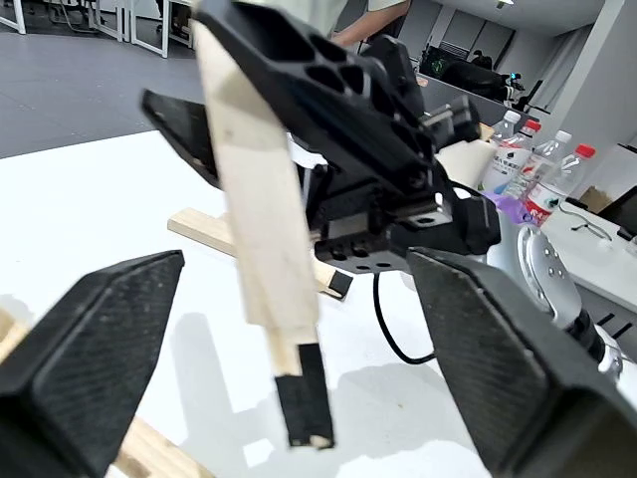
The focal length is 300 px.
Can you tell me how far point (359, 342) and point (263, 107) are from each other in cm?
29.5

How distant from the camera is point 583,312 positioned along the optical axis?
0.758 feet

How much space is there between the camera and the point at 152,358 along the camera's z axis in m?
0.08

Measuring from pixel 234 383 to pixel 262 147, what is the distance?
233mm

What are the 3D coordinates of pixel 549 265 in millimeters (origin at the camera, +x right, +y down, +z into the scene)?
(169, 10, 218)

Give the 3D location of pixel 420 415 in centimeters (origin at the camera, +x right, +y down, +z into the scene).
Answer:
(10.0, 15.6, 28.8)

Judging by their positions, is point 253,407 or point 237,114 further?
point 253,407

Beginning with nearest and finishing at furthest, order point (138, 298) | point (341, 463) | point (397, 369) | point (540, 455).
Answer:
point (540, 455) → point (138, 298) → point (341, 463) → point (397, 369)

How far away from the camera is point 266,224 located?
95 mm

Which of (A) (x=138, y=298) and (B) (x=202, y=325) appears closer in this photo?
(A) (x=138, y=298)

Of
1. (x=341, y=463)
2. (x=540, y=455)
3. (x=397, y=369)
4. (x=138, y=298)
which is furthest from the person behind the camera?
(x=397, y=369)

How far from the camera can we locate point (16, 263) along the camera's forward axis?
29.1 cm

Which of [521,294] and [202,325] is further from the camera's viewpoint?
[202,325]

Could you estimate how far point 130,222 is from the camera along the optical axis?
0.39m

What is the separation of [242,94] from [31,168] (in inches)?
19.64

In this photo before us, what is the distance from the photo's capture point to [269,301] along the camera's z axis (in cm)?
9.7

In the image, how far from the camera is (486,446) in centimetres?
6.1

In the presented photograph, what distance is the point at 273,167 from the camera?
92 millimetres

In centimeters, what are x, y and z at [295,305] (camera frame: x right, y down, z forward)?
(-0.7, 1.7, 9.9)

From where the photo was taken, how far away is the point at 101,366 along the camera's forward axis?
0.199 ft

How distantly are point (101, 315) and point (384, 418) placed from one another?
0.904ft

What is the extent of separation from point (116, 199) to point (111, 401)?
434 millimetres

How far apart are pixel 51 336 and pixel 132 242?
355 millimetres
